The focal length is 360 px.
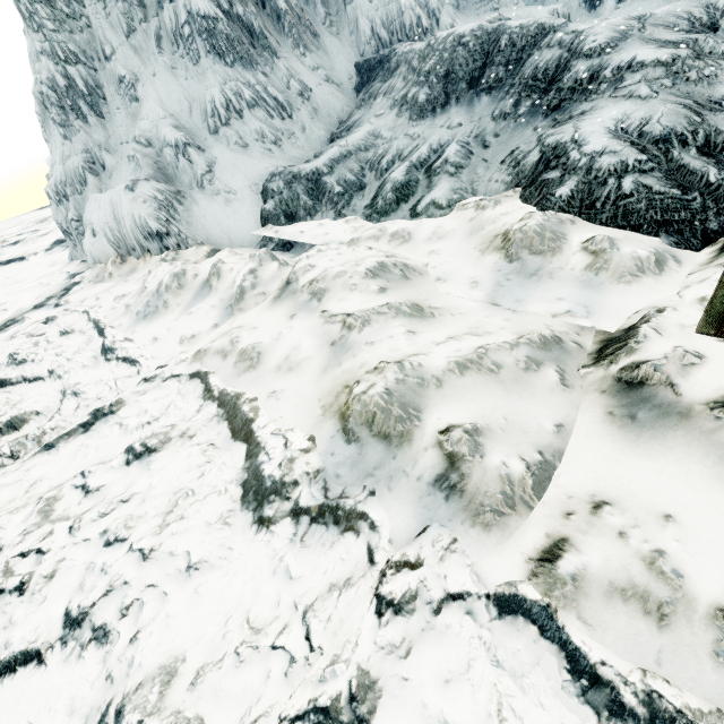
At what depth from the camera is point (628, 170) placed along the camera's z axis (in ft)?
23.2

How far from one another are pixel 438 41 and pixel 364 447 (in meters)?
14.1

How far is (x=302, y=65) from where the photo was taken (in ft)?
50.1

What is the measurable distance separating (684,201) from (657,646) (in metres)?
7.48

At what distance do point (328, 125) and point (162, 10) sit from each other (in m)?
6.86

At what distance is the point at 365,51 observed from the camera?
16.2m

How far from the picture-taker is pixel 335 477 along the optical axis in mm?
4852

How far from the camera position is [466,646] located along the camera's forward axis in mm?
3299

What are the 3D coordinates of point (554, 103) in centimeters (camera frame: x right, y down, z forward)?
(502, -672, 941)

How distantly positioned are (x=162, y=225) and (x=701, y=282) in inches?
557

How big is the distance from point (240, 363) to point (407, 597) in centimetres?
508

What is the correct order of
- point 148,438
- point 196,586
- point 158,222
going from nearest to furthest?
point 196,586 → point 148,438 → point 158,222

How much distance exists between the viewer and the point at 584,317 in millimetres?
5992

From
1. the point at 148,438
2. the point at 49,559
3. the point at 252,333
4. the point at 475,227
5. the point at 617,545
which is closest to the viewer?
the point at 617,545

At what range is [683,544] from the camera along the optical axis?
328 cm

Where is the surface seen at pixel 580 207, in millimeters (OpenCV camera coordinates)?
(4495, -3171, 7434)

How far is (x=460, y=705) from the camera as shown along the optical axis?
3.01 m

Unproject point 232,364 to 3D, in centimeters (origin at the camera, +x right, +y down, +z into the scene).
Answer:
(-257, 6, 718)

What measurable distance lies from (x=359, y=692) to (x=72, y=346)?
1032cm

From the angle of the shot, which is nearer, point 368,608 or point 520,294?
point 368,608

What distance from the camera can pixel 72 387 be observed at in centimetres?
767

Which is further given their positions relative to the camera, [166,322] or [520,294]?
[166,322]

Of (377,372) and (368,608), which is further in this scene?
(377,372)
